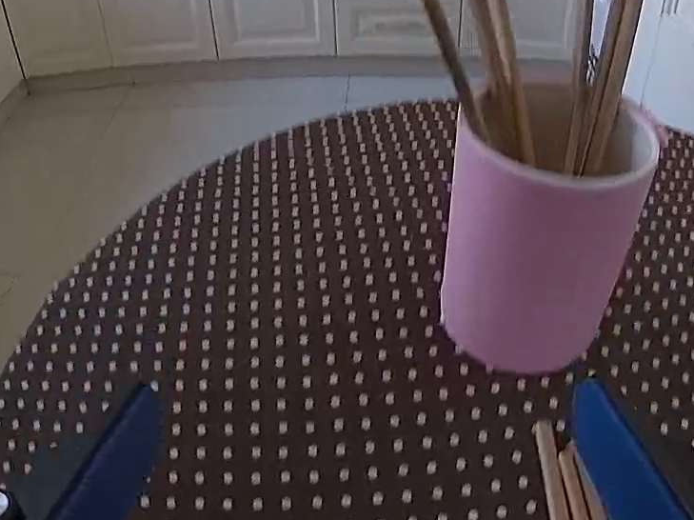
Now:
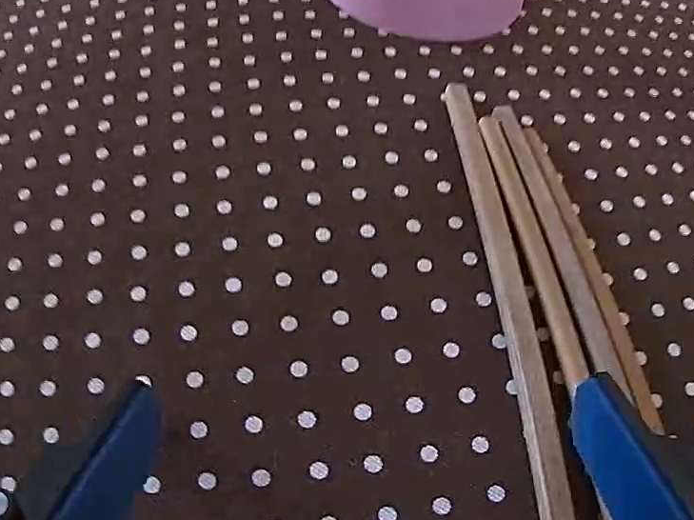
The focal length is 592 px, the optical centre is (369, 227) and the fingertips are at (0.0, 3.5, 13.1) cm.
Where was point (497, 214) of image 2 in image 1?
out of view
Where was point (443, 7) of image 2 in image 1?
[539, 353]
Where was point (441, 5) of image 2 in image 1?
[537, 353]
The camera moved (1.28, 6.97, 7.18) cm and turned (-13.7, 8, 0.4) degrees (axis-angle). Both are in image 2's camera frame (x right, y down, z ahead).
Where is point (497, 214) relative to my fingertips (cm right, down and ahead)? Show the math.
Same point in image 1: out of view, so can't triangulate
Estimated depth ≈ 15.6 cm
Right of the camera = (x - centre x) · depth / focal length = (497 - 369) · 15.6 / 592 = 3.4 cm
Down from the camera = (y - centre y) · depth / focal length = (214 - 227) · 15.6 / 592 = -0.3 cm
From the fingertips = (right, down, depth) - fingertips = (3.4, -0.3, 15.6) - (0.0, 3.5, 13.1) = (3.4, -3.8, 2.5) cm
Would the fingertips close on that exact spot? no
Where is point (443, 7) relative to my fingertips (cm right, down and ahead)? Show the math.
Same point in image 1: (539, 353)
Lens distortion: too large to triangulate
Estimated depth ≈ 19.4 cm
Right of the camera ≈ 2.6 cm
Down from the camera ≈ -7.6 cm
From the fingertips = (right, down, depth) - fingertips = (2.6, -7.6, 19.4) - (0.0, 3.5, 13.1) = (2.6, -11.1, 6.3) cm
Would the fingertips close on that exact spot? no
